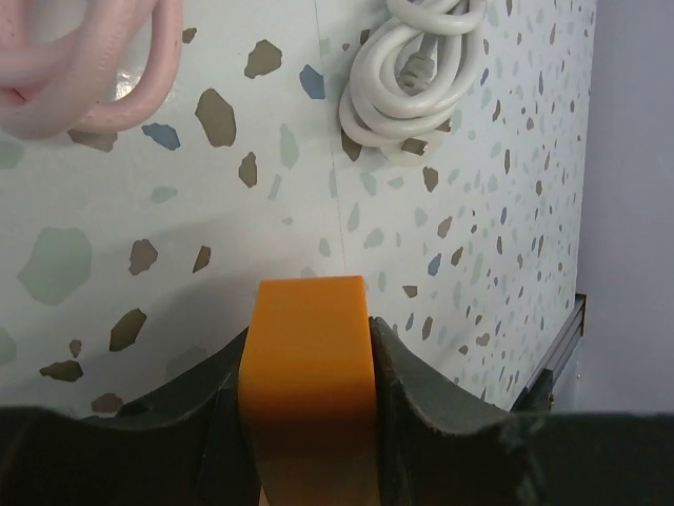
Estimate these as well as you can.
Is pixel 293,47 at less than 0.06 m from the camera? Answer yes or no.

No

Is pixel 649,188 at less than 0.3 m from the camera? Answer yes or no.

No

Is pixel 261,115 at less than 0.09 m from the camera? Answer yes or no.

No

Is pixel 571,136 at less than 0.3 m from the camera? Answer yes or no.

No

